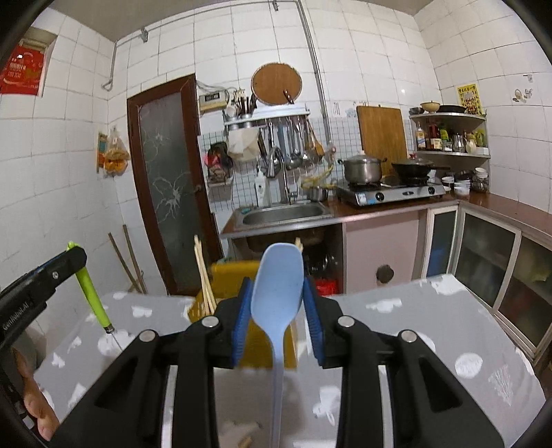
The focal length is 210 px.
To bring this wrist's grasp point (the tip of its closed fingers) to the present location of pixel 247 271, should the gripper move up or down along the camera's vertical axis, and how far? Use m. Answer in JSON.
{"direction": "down", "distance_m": 0.034}

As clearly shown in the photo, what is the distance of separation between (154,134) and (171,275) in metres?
1.238

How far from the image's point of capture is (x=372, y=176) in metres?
1.149

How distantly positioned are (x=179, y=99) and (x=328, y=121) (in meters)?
1.159

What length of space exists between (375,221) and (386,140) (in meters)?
0.818

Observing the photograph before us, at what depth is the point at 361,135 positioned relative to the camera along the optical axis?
4.741 ft

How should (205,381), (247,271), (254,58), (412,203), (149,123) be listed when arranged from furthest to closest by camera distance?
(149,123), (254,58), (412,203), (247,271), (205,381)

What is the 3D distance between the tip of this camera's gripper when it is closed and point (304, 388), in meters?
0.244

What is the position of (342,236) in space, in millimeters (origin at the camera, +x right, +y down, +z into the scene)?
(340, 52, 1061)

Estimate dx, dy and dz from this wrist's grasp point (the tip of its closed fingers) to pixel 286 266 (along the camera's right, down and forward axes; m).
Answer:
(0.005, -0.012, 0.000)

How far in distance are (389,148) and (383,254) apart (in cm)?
88.7

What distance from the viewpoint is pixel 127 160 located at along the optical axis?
1.396m

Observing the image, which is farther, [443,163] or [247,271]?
[443,163]

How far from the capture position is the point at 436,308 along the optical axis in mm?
329

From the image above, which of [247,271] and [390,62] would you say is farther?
[390,62]

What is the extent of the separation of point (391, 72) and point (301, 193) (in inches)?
55.16

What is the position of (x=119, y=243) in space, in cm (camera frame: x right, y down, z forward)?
(-134.8, 14.3, 145.4)

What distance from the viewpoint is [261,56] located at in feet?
4.064

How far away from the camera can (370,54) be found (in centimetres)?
124.0

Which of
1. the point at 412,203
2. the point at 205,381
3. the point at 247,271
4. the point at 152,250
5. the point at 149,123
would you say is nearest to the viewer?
the point at 205,381

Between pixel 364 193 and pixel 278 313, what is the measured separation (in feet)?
3.625

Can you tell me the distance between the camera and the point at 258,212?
1.357 m

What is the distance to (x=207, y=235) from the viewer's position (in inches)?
64.03

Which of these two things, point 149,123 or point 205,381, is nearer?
point 205,381

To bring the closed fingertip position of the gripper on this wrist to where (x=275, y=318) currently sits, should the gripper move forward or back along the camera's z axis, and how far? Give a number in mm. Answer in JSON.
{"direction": "back", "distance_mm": 28}

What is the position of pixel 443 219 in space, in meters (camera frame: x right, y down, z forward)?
(1.083, -0.046, 1.066)

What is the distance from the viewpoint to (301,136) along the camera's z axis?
139.4cm
